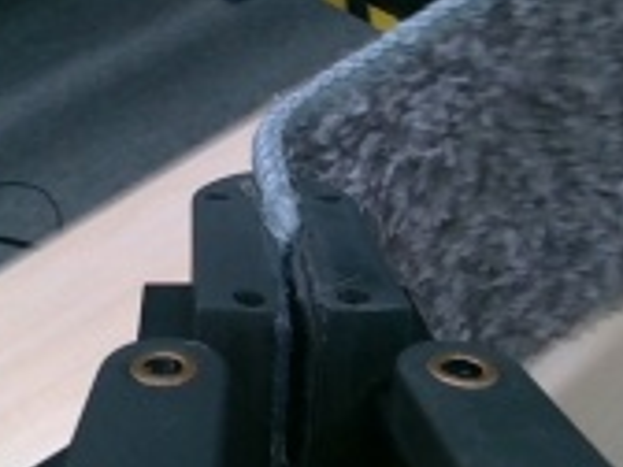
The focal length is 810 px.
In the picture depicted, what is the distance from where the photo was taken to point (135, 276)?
446 mm

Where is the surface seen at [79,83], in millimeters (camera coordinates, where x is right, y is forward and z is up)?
(-510, 1701, 331)

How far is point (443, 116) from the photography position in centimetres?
13.8

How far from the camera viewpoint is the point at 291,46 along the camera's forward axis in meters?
1.712

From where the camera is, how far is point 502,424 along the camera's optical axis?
0.223 feet

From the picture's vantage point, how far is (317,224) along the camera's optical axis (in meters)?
0.094

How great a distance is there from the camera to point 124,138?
5.102 feet

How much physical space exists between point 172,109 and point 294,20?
37.8 centimetres

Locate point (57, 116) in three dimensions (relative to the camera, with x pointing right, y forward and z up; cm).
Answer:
(-53.7, 163.0, 24.7)

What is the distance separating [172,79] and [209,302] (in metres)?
1.659

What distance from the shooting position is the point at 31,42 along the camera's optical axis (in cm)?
185.2

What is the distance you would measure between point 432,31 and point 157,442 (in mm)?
92

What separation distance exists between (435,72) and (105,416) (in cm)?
9.0

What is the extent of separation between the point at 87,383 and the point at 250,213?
1.070 ft

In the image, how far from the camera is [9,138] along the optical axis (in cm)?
159.4

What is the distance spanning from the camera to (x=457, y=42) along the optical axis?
0.446ft

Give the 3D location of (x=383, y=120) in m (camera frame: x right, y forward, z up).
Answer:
(0.011, 0.131, 0.018)

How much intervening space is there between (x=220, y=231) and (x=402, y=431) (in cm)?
3.3
